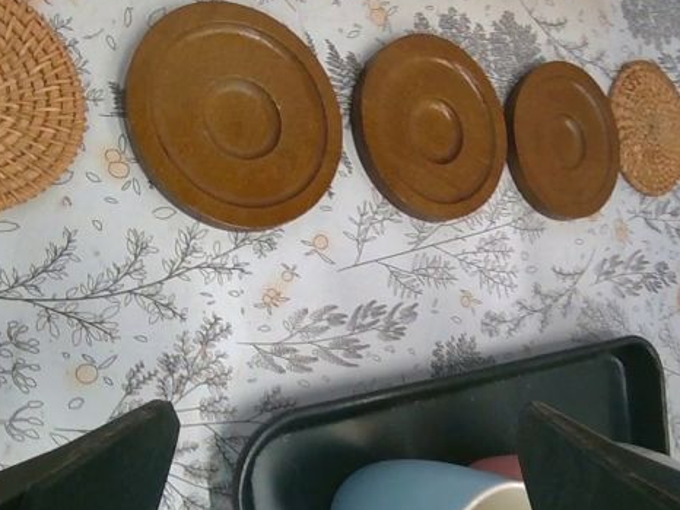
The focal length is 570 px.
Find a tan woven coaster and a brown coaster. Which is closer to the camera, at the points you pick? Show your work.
Tan woven coaster: at (648, 105), depth ≈ 45.0 cm
Brown coaster: at (232, 105), depth ≈ 27.6 cm
Compare the depths: 27.6 < 45.0
Closer to the camera: brown coaster
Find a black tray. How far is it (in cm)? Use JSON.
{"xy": [606, 385], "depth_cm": 43.1}
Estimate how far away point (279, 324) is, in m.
0.296
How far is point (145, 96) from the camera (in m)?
0.251
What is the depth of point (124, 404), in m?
0.258
